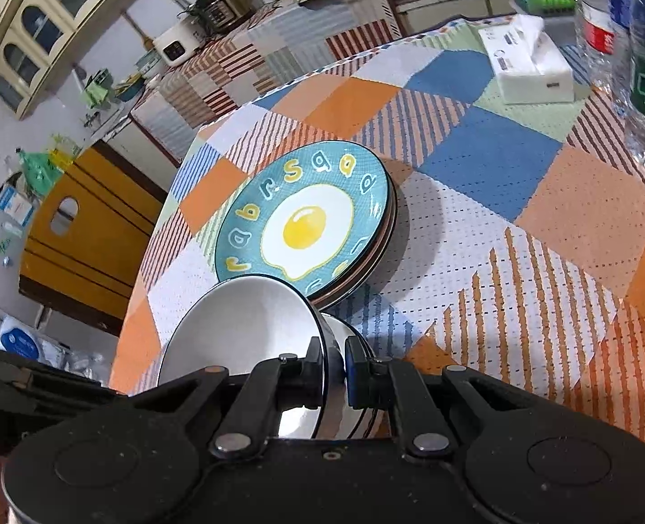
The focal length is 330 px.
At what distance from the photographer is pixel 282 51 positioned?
3.823 feet

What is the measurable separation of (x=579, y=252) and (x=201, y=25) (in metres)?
1.80

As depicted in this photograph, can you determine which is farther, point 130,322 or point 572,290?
point 130,322

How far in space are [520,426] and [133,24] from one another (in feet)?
7.13

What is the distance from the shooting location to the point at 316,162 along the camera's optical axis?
14.56 inches

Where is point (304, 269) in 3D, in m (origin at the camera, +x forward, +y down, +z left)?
(0.316, 0.007, 0.017)

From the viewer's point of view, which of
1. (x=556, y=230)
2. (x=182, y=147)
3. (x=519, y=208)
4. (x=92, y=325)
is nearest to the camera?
(x=556, y=230)

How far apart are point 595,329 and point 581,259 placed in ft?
0.20

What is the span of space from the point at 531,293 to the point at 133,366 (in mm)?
496

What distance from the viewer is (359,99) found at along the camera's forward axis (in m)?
0.46

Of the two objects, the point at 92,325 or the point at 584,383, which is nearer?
the point at 584,383

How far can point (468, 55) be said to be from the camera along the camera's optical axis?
15.62 inches

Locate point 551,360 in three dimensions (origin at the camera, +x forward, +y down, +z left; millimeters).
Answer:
(191, 69, -163)

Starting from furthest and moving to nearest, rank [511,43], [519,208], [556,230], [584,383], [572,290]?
[511,43], [519,208], [556,230], [572,290], [584,383]

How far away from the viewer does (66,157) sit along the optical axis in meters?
1.83

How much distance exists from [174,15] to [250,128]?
1.46 meters

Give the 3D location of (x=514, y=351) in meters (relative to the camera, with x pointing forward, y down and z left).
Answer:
(0.209, 0.065, -0.139)

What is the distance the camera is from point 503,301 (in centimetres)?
23.2

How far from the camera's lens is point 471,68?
0.38 meters

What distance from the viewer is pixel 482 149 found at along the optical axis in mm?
310

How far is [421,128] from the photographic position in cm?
36.8

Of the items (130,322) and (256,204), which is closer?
(256,204)

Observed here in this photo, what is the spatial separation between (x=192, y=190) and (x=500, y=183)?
0.50 m
